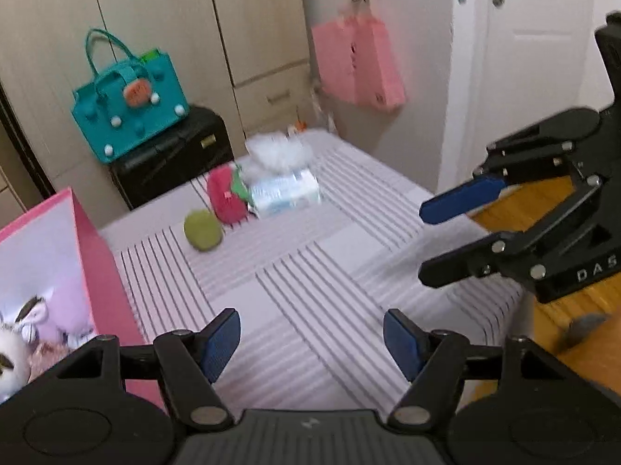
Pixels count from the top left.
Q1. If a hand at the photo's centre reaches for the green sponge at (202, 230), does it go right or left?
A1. left

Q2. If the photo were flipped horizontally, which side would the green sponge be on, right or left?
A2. right

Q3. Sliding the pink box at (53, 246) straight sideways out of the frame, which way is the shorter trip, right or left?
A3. left

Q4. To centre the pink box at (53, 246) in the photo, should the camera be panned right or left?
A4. left

